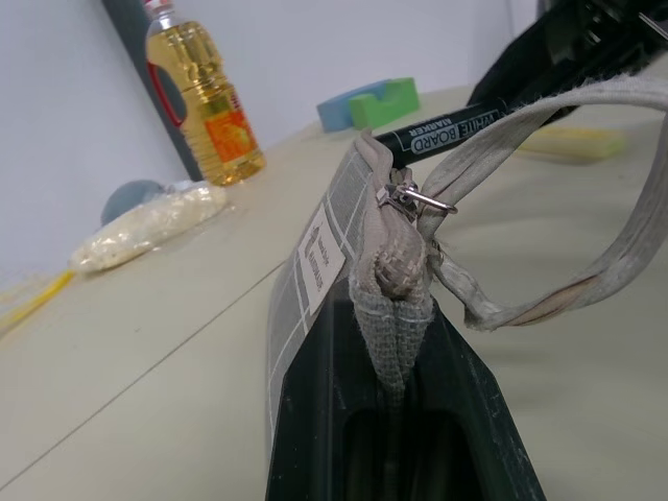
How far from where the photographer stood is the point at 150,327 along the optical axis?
30.2 centimetres

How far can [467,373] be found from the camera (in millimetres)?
62

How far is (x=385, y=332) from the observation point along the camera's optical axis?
0.063m

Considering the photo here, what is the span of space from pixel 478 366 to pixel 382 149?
0.067 metres

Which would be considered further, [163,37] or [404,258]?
[163,37]

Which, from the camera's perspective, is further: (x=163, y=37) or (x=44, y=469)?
(x=163, y=37)

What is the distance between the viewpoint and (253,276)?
0.317 m

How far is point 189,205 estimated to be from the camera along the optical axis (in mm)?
476

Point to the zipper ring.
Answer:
[418,197]

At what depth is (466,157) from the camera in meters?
0.096

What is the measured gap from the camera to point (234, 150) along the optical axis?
0.588 m

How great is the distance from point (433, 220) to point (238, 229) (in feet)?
1.158

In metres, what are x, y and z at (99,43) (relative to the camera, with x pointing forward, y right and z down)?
(0.761, -0.436, -0.392)

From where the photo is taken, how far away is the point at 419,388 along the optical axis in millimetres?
61

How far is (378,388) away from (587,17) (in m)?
0.169

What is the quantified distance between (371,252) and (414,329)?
0.015 meters

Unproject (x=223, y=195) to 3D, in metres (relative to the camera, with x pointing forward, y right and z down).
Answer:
(0.500, -0.133, -0.069)

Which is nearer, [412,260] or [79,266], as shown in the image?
[412,260]
